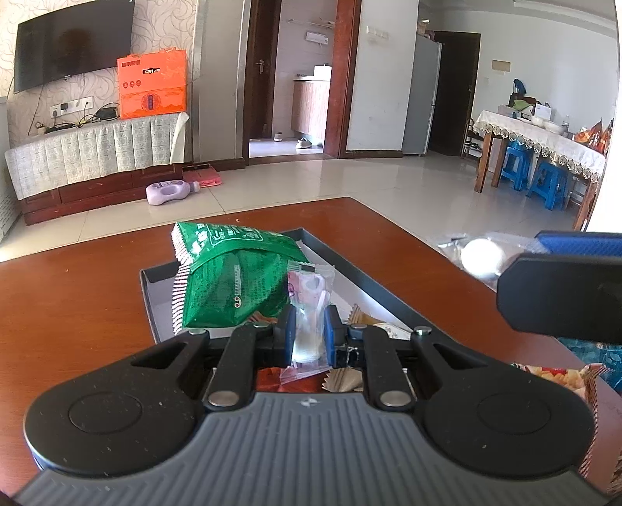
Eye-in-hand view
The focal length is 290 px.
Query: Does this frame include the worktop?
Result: yes
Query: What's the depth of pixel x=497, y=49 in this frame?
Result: about 289.7 centimeters
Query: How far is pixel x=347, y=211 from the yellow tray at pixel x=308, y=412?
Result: not in frame
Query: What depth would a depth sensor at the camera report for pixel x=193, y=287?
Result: about 18.1 centimeters
